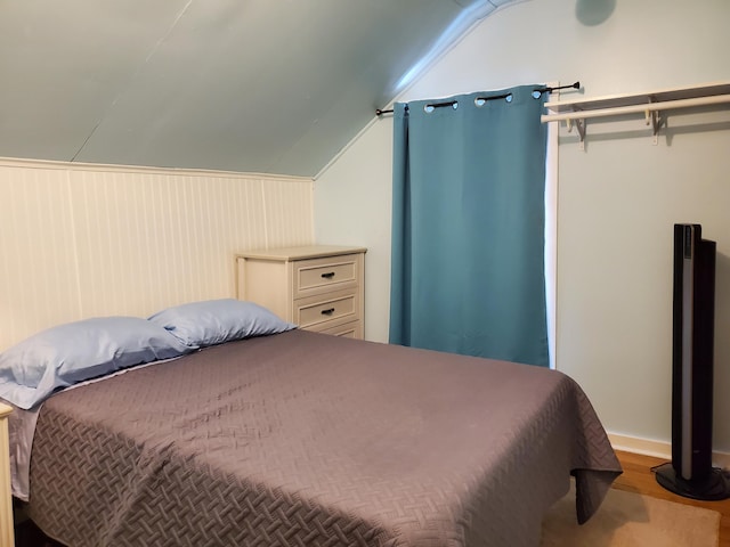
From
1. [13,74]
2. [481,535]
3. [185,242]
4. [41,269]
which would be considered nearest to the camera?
[481,535]

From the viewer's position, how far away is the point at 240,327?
8.55 ft

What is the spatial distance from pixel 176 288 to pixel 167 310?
322 mm

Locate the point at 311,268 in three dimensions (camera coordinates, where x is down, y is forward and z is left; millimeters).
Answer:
(-29, 3154, 300)

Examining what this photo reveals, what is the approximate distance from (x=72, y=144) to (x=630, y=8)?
2.61m

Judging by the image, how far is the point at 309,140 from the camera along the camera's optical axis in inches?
130

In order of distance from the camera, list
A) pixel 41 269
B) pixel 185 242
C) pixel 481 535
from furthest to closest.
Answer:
pixel 185 242 → pixel 41 269 → pixel 481 535

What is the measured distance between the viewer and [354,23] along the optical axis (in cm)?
260

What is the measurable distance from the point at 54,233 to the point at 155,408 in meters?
1.05

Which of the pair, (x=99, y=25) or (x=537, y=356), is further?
(x=537, y=356)

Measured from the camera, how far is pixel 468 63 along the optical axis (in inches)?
124

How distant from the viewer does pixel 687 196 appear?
262cm

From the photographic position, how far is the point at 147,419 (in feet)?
5.49

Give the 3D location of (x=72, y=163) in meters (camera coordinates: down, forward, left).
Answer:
(-0.47, 2.38, 1.25)

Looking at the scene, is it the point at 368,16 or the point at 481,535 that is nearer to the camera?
the point at 481,535

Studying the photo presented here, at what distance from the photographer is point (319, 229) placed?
3758 mm

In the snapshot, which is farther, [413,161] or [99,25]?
[413,161]

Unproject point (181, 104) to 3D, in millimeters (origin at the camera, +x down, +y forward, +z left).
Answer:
(-737, 2430, 797)

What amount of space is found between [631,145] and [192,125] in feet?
6.90

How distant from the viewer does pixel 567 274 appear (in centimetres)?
293

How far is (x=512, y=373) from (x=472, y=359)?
0.22 m

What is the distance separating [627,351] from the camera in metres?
2.82

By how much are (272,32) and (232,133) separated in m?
0.62
